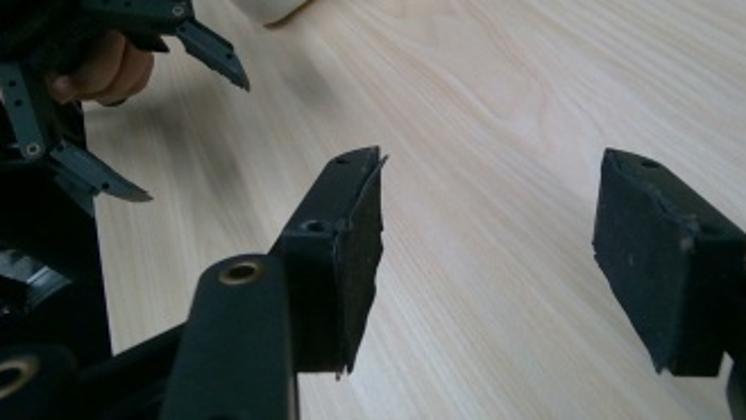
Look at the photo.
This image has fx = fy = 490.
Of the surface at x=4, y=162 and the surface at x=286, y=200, the surface at x=4, y=162 is higher.
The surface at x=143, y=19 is nine centimetres above the work surface.
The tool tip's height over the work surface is ten centimetres.
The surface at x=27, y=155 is nine centimetres above the work surface.
